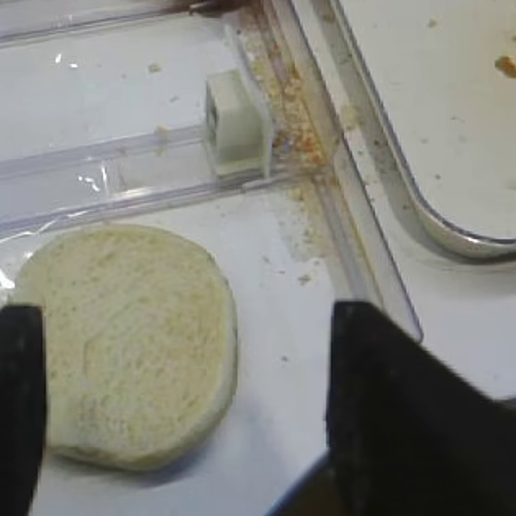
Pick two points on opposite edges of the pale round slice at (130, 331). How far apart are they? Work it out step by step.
True size ≈ 8.7 cm
Edge pixels: (104, 227), (163, 464)
Size in pixels = √((163 - 104)² + (464 - 227)²) = 244 px
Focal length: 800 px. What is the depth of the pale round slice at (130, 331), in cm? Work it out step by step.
Depth = focal length · true size / size in pixels = 800 · 8.7 / 244 = 28.5 cm
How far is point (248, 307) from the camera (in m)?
0.296
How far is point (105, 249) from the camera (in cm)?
29.4
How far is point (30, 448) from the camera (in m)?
0.109
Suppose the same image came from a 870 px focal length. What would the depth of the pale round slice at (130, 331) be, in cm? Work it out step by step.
Depth = focal length · true size / size in pixels = 870 · 8.7 / 244 = 31.0 cm
